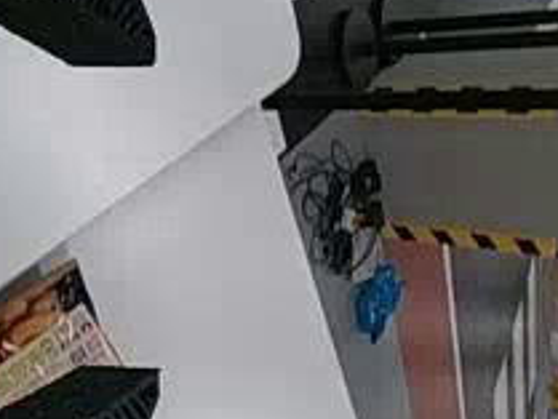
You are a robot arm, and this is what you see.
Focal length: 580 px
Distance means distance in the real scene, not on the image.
What's the distance between pixel x=174, y=33 and pixel x=527, y=337?
approx. 24.4 feet
How far away from the viewer does pixel x=174, y=33 sit?
approx. 1.5 feet
Between pixel x=369, y=380 and pixel x=540, y=238, how far is it?
approx. 3.6 feet
What's the distance between pixel x=396, y=86 and pixel x=529, y=393?
approx. 21.5 feet
From this vantage point, how far off is pixel x=540, y=238?
approx. 7.5 feet
